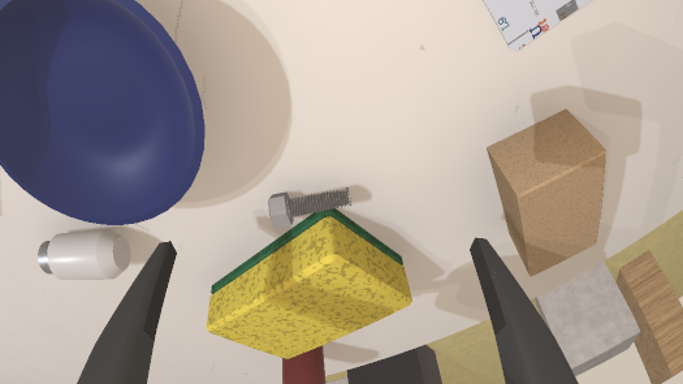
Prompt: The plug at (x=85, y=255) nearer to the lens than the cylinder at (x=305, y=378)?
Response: Yep

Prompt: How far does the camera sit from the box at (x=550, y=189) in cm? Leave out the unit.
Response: 11.5

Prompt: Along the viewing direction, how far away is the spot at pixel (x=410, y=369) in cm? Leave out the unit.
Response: 171.2

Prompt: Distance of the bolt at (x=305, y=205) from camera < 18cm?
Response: Yep

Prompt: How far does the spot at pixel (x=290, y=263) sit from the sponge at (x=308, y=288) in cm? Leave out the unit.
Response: 1.3

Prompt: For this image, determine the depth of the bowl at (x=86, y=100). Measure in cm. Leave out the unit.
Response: 10.0

